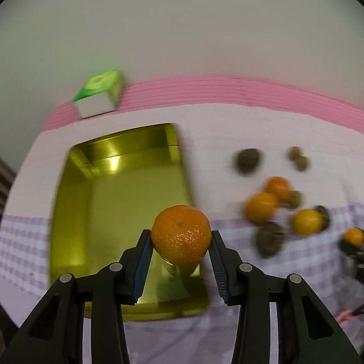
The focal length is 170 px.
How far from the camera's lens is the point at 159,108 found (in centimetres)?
34.1

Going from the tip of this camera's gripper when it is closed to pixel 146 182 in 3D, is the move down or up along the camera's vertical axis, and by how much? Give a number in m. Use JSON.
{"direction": "up", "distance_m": 0.039}

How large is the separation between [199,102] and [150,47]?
0.21m

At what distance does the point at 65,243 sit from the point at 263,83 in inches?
22.49

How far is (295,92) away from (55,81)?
2.380 feet

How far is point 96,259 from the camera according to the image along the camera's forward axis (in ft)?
0.61

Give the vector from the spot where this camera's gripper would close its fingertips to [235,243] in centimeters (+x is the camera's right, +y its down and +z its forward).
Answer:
(6.6, 3.2, 6.1)

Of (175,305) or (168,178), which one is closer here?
(175,305)

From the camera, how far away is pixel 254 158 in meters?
0.22

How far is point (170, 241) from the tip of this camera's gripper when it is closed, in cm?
3.2

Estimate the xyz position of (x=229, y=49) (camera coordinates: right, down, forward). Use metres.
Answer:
(0.122, -0.345, 0.335)

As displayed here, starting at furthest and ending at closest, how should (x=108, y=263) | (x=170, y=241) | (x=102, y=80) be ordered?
(x=102, y=80), (x=108, y=263), (x=170, y=241)

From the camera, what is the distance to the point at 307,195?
0.22 m

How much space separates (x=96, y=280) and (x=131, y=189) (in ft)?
0.59

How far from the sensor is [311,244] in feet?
0.58

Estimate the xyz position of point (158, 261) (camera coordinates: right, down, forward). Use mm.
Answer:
(-27, 92, 185)

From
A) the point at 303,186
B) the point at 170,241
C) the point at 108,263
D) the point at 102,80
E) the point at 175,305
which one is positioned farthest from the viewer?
the point at 102,80

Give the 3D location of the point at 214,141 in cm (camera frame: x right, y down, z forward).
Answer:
(5.3, -6.7, 27.7)

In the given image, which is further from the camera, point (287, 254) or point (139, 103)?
point (139, 103)

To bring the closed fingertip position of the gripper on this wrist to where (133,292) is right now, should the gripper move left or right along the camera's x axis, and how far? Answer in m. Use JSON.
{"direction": "left", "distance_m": 0.020}

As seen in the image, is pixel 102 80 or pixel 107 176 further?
pixel 102 80

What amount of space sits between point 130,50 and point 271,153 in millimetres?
408

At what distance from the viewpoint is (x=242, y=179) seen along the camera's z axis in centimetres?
23.6

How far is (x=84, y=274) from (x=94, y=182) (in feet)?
0.46

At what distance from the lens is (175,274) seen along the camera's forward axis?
0.17 metres

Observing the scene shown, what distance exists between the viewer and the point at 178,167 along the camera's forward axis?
25.0 centimetres

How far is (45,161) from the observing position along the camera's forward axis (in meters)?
0.29
